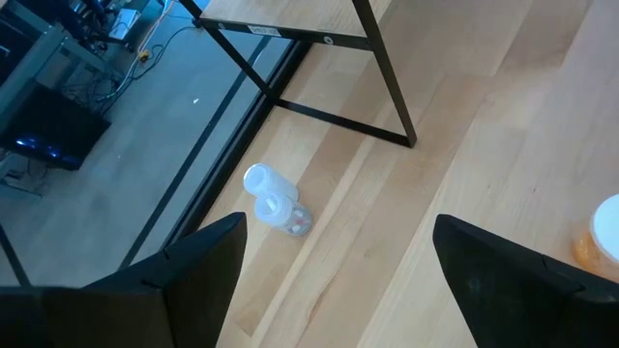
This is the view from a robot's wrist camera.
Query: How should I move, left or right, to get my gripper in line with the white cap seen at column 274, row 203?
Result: left
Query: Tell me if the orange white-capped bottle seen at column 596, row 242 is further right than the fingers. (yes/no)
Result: yes
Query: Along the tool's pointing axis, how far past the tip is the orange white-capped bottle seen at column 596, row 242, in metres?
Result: around 0.057 m
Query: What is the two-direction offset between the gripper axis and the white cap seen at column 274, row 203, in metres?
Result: 0.046 m left and 0.067 m down
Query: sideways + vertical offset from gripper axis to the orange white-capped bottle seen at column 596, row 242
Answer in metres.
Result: 0.151 m right and 0.039 m down
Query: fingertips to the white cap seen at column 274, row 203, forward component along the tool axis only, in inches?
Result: around 6.7 in
